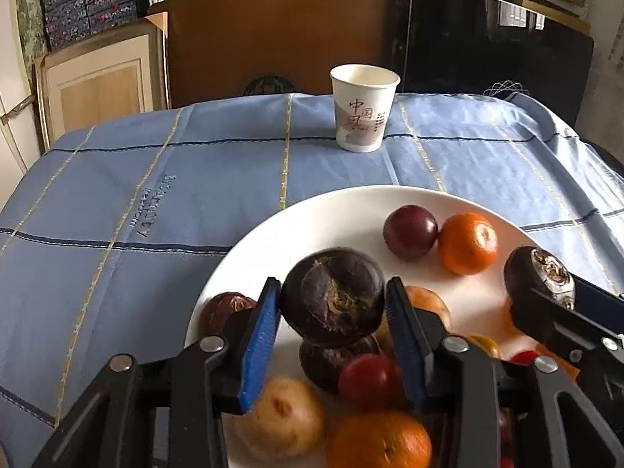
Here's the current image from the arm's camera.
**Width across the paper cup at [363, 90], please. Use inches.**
Just about 2.3 in.

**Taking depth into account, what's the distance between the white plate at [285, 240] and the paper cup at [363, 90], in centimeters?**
Approximately 17.1 cm.

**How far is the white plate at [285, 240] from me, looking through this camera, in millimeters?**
208 mm or so.

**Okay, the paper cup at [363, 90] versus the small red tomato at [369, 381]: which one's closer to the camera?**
The small red tomato is the nearer one.

